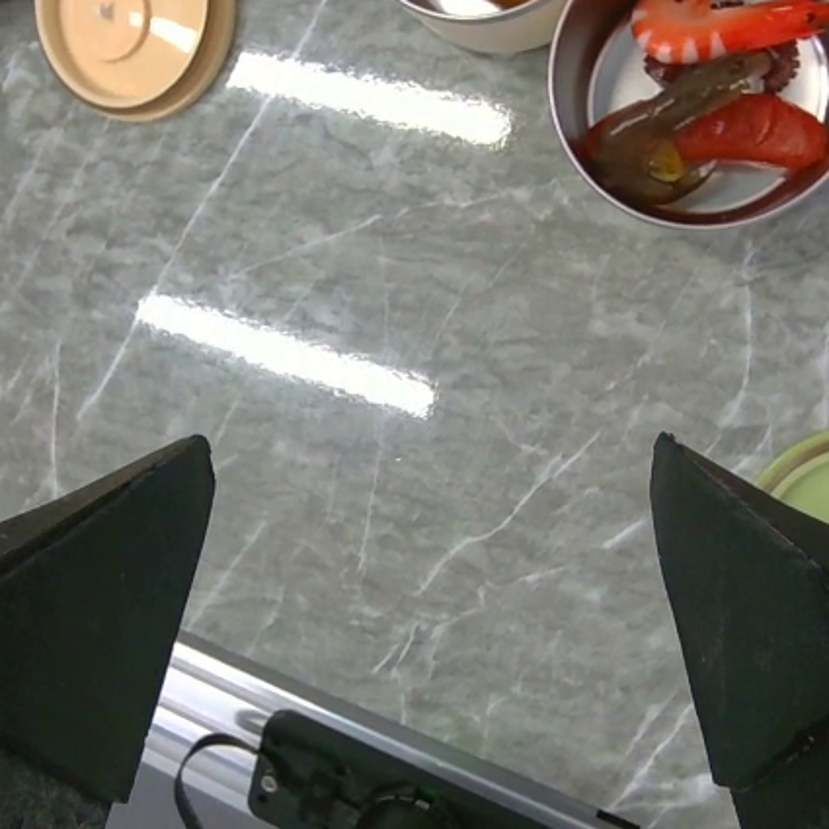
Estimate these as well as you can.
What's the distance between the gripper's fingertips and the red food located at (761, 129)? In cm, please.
~22.5cm
